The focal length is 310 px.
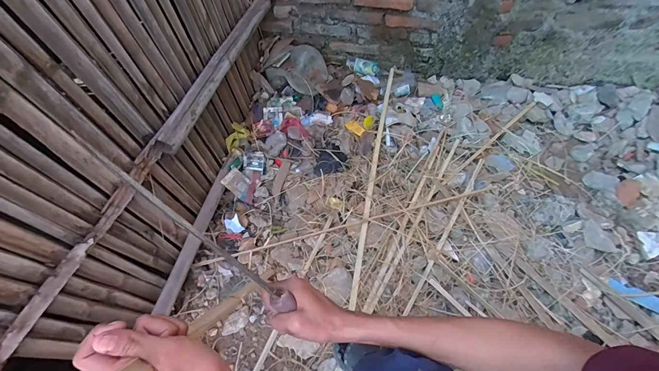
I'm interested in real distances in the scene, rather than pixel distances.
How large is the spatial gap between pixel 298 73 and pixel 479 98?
2.510 ft

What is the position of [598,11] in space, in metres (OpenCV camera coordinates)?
(0.994, -0.644, 1.150)

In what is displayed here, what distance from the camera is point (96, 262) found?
706 mm

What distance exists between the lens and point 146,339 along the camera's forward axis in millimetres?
294

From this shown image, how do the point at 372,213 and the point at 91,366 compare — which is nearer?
the point at 91,366

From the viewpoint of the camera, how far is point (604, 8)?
1144mm

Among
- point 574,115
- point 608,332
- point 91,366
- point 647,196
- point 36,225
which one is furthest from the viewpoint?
point 574,115

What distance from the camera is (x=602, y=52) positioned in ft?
4.01

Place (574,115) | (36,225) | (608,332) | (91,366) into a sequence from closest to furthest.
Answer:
(91,366) → (36,225) → (608,332) → (574,115)

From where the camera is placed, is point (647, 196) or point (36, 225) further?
point (647, 196)

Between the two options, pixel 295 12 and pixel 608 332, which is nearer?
pixel 608 332

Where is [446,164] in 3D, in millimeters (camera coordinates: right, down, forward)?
(423, -75, 1119)

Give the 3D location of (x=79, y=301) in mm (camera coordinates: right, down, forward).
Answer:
(-550, 254, 681)

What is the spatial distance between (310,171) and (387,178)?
0.938ft

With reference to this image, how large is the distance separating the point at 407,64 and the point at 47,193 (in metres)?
1.28

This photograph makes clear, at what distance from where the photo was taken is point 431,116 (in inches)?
50.09

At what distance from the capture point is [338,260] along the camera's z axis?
3.180 ft

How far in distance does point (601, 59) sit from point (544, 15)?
1.057 ft

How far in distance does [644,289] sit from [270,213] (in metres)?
1.15

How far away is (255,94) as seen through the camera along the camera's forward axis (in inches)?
52.93

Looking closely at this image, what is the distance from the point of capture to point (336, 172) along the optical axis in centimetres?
108.8

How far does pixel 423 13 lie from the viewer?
3.847 ft

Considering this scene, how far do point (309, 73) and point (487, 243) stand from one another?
3.141 ft
